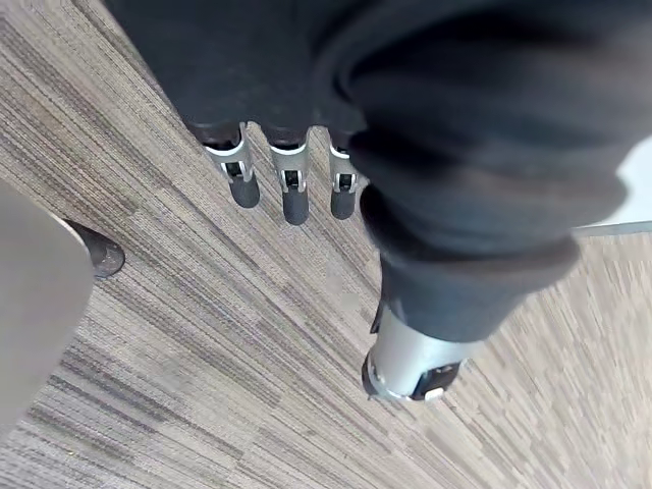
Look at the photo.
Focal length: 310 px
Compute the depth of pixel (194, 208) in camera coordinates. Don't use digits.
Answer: Fifty-eight centimetres
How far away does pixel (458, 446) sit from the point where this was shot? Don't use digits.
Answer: One hundred nine centimetres
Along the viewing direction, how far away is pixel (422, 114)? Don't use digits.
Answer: Six centimetres
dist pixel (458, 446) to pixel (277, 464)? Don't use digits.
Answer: Seventy-three centimetres
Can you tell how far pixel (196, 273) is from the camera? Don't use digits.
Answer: Fifty-eight centimetres
